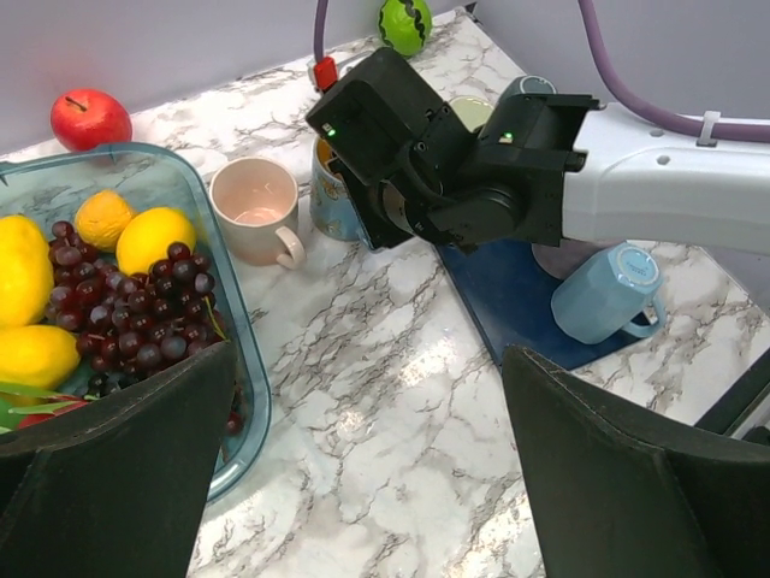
Want the mug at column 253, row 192 closer to the image centre? Push it from which side, right or left?
left

Mirror this picture across its vertical midline: is the mug now left or right of centre?
right

